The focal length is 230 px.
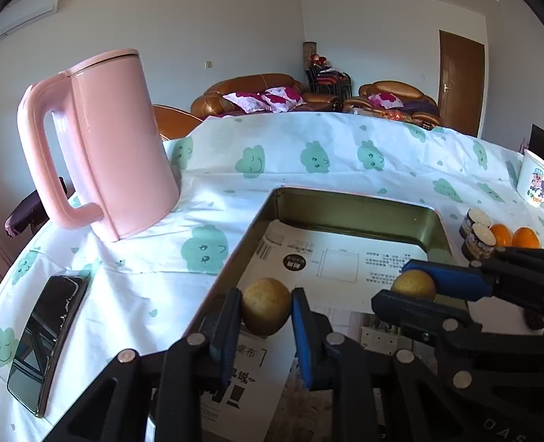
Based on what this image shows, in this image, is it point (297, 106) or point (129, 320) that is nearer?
point (129, 320)

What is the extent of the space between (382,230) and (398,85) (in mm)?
4106

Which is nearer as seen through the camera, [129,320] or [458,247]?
[129,320]

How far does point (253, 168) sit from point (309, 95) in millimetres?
3456

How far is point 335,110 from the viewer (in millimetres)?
3166

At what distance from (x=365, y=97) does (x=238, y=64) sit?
204.5 centimetres

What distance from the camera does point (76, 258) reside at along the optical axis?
21.3cm

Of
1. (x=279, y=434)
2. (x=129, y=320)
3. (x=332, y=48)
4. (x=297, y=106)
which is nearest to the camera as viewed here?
(x=279, y=434)

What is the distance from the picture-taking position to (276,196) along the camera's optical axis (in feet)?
0.678

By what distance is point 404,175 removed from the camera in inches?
12.09

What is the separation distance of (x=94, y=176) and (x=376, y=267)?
0.290 meters

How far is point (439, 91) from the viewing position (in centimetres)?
278.3

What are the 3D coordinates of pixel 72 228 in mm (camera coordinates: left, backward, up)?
(199, -168, -4)

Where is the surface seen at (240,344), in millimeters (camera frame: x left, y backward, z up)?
(20, -131, -78)

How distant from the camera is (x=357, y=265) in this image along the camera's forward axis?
18.2cm

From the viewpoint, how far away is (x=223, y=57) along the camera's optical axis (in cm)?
239.8

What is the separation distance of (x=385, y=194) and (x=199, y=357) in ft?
0.897

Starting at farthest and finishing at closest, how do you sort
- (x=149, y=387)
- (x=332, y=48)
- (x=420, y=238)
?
(x=332, y=48)
(x=420, y=238)
(x=149, y=387)

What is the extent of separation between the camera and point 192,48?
2.016 meters

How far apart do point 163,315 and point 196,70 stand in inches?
112.37

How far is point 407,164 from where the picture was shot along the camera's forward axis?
1.105 feet

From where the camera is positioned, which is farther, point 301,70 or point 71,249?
point 301,70

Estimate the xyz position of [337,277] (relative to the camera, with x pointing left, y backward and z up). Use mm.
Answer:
(-52, -176, -44)
